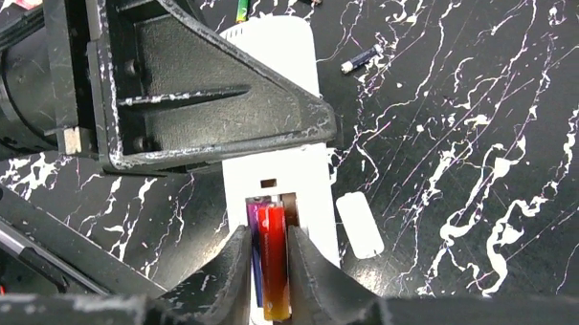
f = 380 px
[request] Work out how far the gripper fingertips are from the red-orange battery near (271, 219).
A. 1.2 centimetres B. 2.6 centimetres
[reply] A
